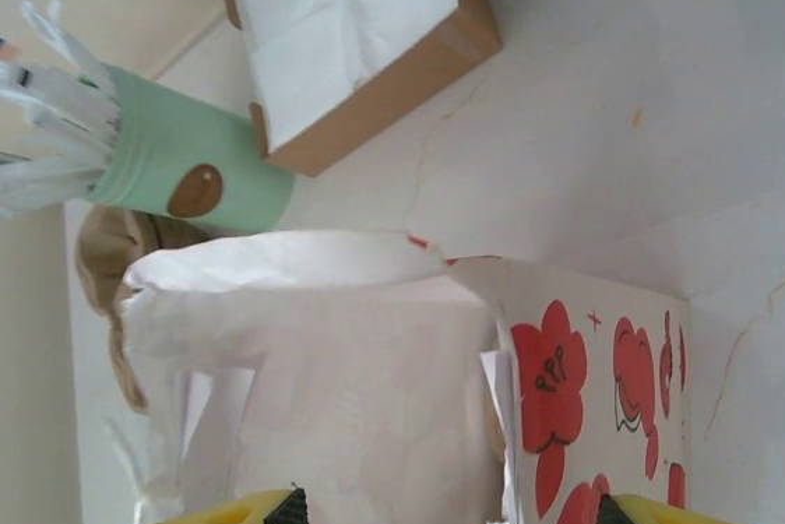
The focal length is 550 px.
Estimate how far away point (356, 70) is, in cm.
40.5
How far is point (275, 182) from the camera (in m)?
0.496
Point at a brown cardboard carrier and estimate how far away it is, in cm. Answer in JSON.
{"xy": [464, 41], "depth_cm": 37.5}
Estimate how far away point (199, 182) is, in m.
0.442
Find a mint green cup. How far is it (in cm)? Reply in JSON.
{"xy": [187, 161], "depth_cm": 42.8}
